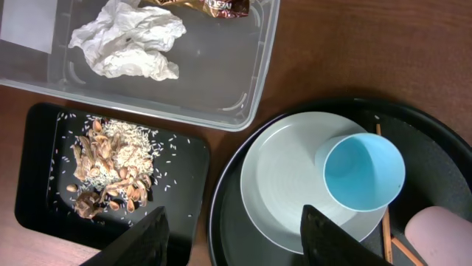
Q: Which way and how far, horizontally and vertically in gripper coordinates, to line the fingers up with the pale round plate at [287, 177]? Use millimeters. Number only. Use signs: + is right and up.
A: 72, -128
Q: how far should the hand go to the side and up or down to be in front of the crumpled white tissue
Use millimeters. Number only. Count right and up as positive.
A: -140, 37
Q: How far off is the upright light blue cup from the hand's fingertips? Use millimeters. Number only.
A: 255
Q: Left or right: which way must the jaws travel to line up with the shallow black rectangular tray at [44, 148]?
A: left
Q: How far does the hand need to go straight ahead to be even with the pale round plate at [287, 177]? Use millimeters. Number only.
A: 201
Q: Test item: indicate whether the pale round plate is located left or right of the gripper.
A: right
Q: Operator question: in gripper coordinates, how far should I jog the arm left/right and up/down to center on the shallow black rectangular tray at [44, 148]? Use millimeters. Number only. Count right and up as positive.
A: -295, -110
